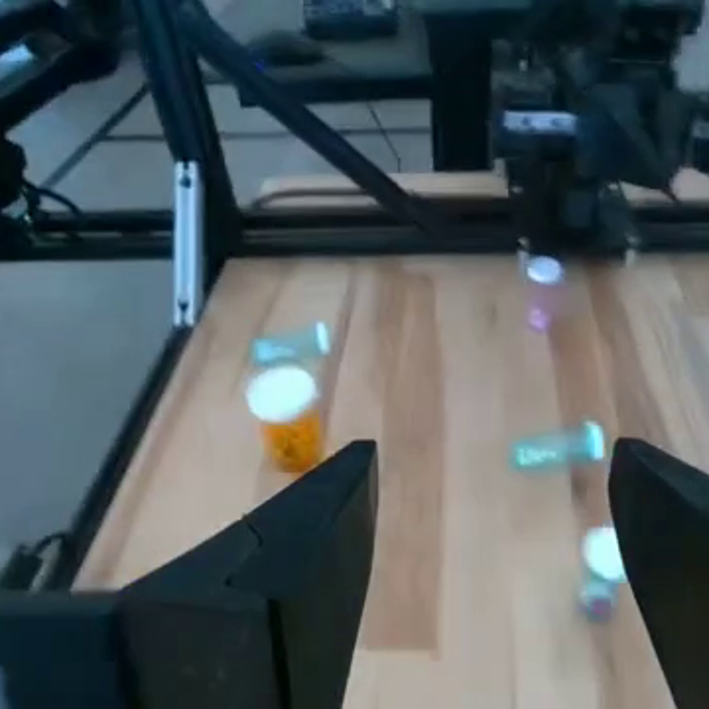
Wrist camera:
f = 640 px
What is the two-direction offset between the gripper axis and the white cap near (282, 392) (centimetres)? The gripper should go 11.6 centimetres to the left and 11.7 centimetres down.
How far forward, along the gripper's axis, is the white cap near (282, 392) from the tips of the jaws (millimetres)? Close to 298 millimetres.
